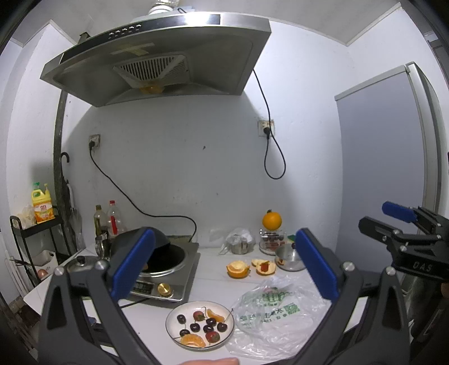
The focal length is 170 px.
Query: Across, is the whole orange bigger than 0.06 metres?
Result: yes
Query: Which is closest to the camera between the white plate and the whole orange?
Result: white plate
